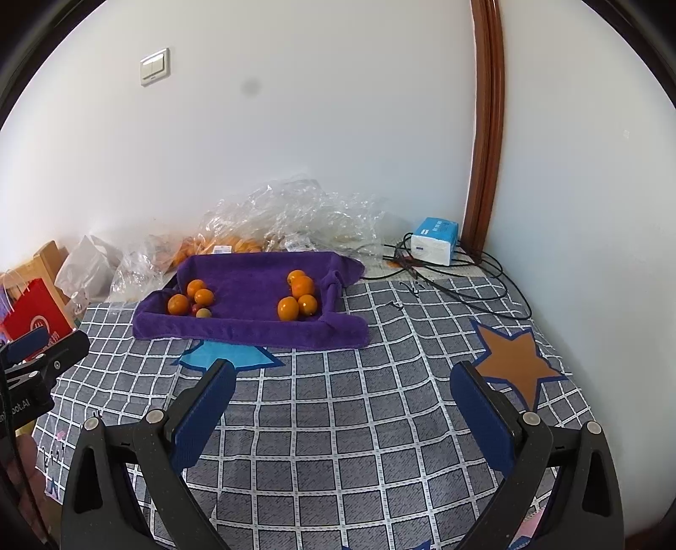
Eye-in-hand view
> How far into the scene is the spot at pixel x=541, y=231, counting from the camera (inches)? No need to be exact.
16 inches
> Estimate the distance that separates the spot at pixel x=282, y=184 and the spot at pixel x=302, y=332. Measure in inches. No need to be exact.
15 inches
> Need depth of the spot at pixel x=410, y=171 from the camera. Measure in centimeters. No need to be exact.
58 centimeters
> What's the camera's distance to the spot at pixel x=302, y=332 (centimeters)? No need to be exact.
34 centimeters
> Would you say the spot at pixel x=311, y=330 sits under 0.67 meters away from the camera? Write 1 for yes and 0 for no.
1
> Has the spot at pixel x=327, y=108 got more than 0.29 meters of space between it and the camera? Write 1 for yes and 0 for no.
1
